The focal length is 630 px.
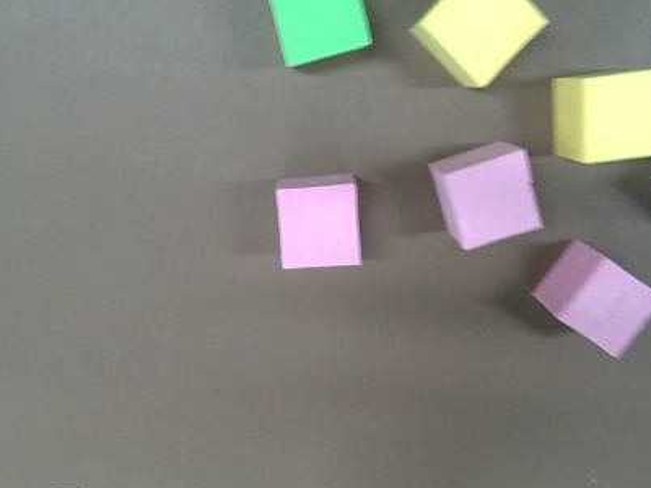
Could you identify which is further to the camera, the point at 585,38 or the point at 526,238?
the point at 526,238

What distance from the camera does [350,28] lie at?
444mm

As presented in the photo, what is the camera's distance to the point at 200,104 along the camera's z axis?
1.684ft

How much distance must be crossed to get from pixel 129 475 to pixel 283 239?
0.299 m

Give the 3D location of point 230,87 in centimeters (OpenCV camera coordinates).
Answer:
(-7.6, -12.4, 51.0)

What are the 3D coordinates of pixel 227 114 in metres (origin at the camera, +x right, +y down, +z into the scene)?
(-0.079, -0.103, 0.515)

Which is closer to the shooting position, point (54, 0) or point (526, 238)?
point (54, 0)

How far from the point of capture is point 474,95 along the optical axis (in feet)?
1.695

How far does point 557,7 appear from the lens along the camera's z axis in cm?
50.2

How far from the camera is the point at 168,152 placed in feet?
1.710

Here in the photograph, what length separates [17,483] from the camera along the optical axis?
1.941 feet

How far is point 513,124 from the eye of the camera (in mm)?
523

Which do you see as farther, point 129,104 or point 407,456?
point 407,456

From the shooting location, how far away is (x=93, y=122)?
51.4 cm

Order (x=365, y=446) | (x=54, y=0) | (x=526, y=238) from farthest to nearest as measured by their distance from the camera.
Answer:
(x=365, y=446), (x=526, y=238), (x=54, y=0)

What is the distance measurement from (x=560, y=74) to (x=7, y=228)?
474 millimetres

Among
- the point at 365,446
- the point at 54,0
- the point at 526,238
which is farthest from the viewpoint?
the point at 365,446

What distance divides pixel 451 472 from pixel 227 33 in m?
0.444

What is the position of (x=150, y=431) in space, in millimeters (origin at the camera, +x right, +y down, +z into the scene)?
(-165, 178, 582)

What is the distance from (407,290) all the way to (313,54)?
0.714 ft

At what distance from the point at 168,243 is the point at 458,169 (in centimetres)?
24.7

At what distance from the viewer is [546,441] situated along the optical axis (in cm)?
59.2

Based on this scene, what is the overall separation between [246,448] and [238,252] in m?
0.192
